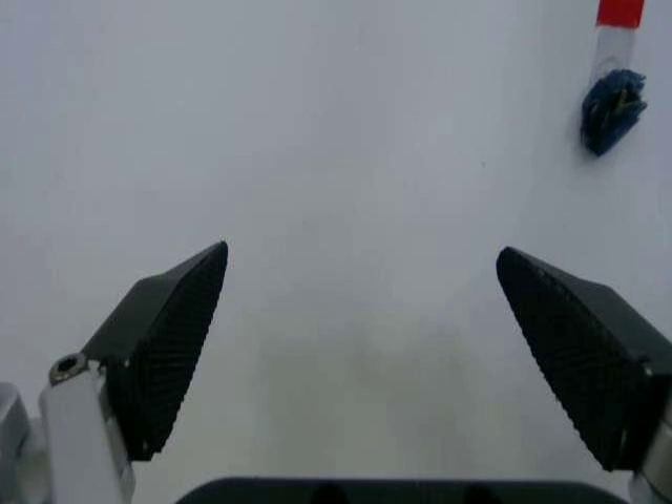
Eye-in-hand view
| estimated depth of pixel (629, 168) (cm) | 41.1 |
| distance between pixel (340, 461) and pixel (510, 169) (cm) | 36.7 |
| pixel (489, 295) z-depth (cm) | 43.8 |
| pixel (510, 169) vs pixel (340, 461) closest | pixel (510, 169) |
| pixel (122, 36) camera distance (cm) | 37.2 |
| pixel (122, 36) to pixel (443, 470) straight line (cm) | 58.2 |
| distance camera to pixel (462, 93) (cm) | 39.1 |
